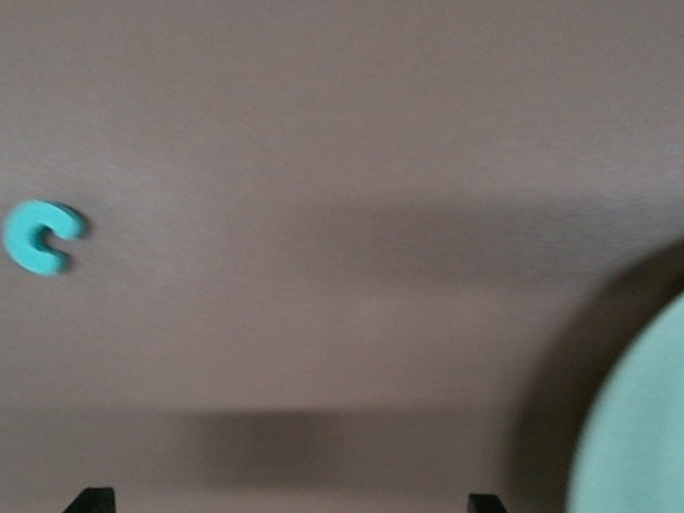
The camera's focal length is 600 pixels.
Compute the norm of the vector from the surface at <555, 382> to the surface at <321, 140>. 4.9 inches
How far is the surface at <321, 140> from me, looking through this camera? 8.4 inches
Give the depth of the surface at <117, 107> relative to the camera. 8.3 inches
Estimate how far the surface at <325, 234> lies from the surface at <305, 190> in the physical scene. 0.7 inches
